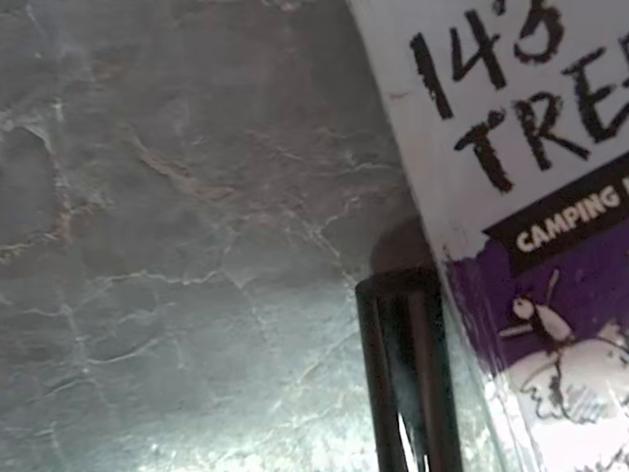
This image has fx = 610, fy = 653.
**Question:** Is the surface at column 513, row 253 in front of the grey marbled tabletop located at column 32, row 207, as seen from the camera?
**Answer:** yep

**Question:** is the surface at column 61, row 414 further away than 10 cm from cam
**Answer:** yep

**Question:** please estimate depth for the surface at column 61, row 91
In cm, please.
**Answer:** Around 15.6 cm.

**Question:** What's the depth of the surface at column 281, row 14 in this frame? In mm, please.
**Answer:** About 144 mm.

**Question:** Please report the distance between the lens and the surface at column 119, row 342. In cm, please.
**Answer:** Close to 16.6 cm.

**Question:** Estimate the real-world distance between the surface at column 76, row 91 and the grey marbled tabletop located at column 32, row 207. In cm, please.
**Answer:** roughly 2.9 cm

